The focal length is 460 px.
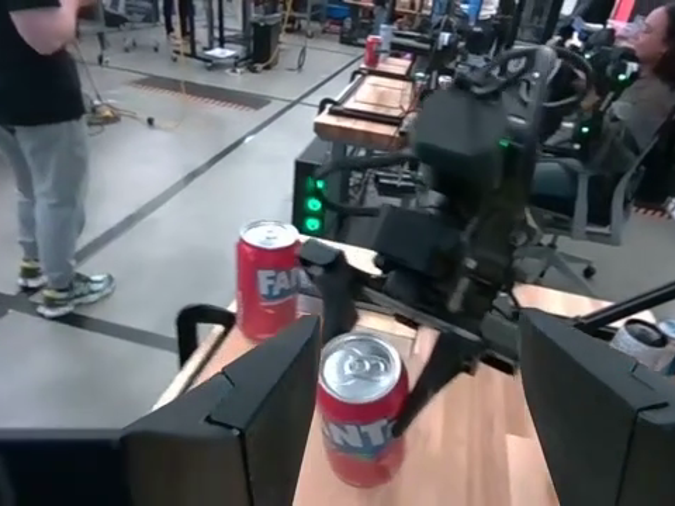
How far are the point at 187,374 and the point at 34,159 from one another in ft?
4.474

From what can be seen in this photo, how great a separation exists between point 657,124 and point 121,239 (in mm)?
2519

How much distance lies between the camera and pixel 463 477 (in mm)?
542

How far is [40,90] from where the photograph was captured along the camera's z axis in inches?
57.50

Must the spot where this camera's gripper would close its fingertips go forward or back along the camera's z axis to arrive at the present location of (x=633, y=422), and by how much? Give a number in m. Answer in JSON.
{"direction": "back", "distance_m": 0.047}

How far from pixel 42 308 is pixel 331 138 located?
135.2 centimetres

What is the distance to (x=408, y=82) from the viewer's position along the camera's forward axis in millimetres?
2361

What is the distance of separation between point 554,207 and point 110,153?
295.6 cm

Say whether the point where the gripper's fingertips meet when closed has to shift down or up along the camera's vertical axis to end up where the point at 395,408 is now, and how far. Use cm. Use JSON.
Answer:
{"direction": "down", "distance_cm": 8.2}

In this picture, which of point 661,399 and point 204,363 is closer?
point 661,399

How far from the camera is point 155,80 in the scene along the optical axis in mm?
5043

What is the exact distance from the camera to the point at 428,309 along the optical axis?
1.043ft

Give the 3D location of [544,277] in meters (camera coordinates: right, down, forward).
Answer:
(1.108, 0.131, 2.352)

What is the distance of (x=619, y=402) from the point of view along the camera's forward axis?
6.4cm

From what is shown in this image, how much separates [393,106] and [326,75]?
3.909 meters

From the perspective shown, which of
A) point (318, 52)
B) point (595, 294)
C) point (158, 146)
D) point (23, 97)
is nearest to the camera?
point (23, 97)

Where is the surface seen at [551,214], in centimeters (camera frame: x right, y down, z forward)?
(98.1, -17.7, 201.2)

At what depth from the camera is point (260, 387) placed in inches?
2.76

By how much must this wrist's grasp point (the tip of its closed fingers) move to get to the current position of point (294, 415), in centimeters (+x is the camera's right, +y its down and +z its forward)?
(-2.6, 0.9, -2.6)

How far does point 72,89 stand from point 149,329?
93.6 cm

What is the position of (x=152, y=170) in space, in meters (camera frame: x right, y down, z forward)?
(-1.241, -0.555, 3.165)

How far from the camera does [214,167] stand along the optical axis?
3310 millimetres

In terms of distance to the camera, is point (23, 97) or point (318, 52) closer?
point (23, 97)

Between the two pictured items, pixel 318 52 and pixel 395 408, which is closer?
pixel 395 408

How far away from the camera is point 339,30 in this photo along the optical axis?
6.019m

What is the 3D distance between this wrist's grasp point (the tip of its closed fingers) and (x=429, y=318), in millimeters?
215

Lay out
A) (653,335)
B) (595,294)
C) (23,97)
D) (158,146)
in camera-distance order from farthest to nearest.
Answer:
(158,146)
(595,294)
(23,97)
(653,335)
